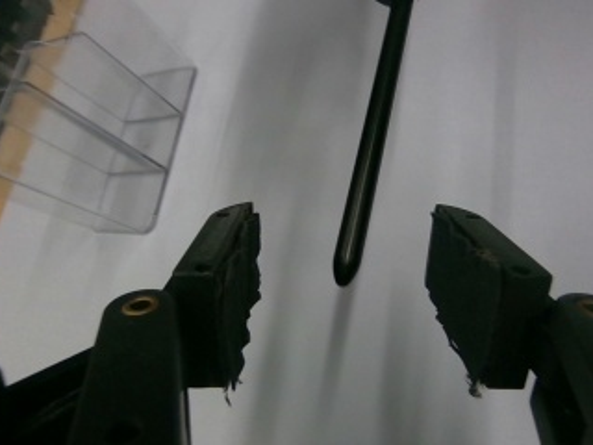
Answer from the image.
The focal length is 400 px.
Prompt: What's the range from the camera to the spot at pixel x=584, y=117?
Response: 6.5 in

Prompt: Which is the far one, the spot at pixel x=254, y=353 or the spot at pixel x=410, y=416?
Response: the spot at pixel x=254, y=353

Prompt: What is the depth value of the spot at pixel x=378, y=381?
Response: 6.6 in

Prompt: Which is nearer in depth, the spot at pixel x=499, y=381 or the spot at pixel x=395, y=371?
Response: the spot at pixel x=499, y=381

